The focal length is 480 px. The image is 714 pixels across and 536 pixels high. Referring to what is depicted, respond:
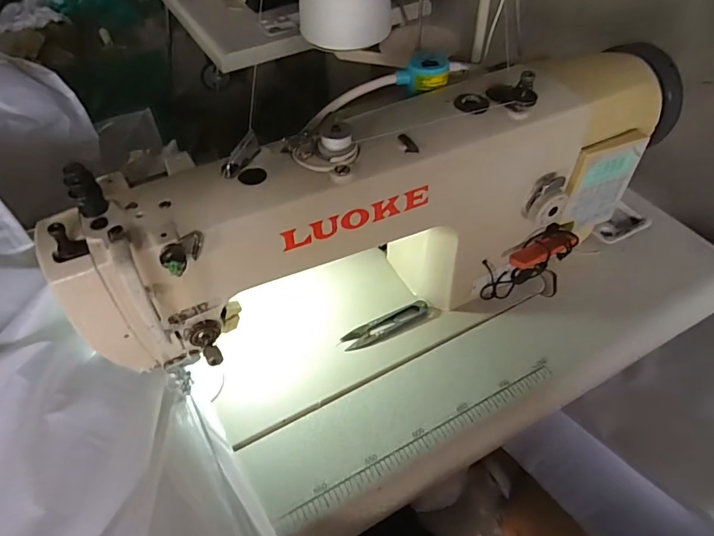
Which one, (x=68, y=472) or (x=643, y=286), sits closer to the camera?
(x=68, y=472)

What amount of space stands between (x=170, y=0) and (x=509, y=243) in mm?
1230

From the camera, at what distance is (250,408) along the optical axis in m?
0.47

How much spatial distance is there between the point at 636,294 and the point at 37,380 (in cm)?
62.4

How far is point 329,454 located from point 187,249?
0.770 ft

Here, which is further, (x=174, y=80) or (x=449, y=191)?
(x=174, y=80)

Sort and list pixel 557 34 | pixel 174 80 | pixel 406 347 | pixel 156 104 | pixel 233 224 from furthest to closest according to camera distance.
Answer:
pixel 156 104, pixel 174 80, pixel 557 34, pixel 406 347, pixel 233 224

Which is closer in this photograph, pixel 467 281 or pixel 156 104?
pixel 467 281

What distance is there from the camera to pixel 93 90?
244.5cm

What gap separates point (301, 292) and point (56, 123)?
1.02 m

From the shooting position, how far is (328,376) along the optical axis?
0.50 metres

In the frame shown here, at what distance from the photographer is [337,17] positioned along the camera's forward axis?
2.545 ft

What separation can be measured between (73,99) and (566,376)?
53.74 inches

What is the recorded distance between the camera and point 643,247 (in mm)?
601

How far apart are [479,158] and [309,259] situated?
16.7 centimetres

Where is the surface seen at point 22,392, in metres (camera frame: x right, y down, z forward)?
(-0.286, 0.107, 0.412)

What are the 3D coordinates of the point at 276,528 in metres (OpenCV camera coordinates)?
(-0.067, 0.215, 0.398)

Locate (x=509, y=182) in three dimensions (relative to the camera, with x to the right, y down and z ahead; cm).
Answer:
(14.1, -7.9, 44.7)

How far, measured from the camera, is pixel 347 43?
2.637 feet

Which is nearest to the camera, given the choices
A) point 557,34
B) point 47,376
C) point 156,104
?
point 47,376

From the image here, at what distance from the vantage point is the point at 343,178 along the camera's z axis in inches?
14.10

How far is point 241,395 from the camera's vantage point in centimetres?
48.3

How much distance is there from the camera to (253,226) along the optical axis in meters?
0.34
